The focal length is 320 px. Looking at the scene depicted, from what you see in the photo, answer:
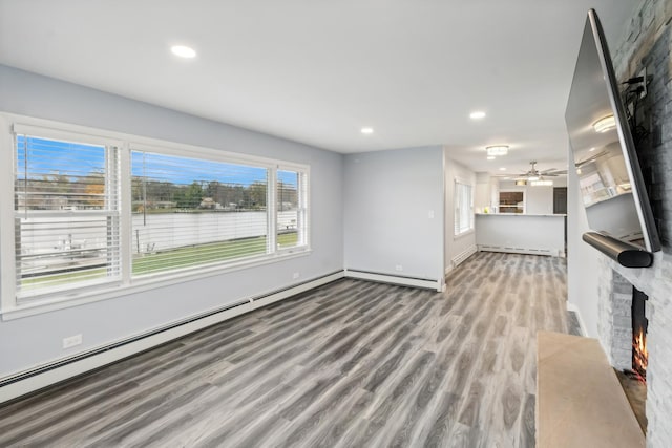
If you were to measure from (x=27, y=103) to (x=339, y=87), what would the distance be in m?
2.47

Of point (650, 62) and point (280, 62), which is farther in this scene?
point (280, 62)

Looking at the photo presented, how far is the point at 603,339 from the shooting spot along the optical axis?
2.42 metres

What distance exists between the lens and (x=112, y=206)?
301 cm

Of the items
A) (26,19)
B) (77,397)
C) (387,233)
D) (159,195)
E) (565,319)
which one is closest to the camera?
(26,19)

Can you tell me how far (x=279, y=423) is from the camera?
2172 millimetres

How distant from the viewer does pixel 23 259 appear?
8.20 feet

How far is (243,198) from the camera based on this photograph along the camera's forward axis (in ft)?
14.4

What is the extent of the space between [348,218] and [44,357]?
473 cm

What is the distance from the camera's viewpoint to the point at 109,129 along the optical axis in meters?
2.95

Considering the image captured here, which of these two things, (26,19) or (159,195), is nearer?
(26,19)

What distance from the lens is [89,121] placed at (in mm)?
2828

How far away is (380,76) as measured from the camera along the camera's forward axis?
2561mm

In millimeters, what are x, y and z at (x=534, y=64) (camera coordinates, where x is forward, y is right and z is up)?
(2344, 1461, 1172)

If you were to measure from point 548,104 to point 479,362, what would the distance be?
2.64 m

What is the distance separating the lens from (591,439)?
4.91ft

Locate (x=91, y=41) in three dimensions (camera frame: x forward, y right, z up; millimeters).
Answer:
(2043, -1562, 1169)

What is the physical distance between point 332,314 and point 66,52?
12.1 feet

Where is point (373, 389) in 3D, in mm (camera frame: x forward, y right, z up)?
(2559, 299, -1330)

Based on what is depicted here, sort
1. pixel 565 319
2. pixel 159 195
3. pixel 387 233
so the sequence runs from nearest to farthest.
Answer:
1. pixel 159 195
2. pixel 565 319
3. pixel 387 233

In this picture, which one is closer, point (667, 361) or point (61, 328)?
point (667, 361)

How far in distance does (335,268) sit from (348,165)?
2036mm

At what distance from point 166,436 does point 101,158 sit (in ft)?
7.90
